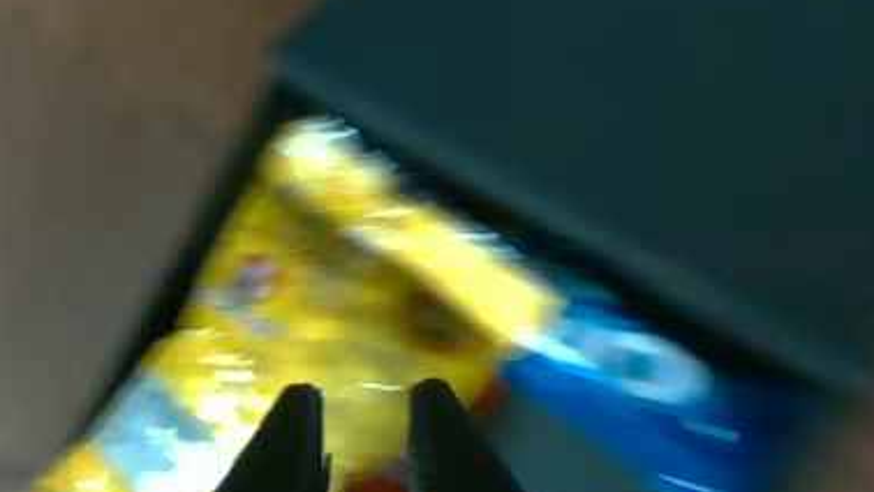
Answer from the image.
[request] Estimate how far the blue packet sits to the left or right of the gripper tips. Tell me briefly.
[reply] Should be 0.102 m right.
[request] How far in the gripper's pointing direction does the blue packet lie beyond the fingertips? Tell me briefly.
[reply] Roughly 0.103 m.
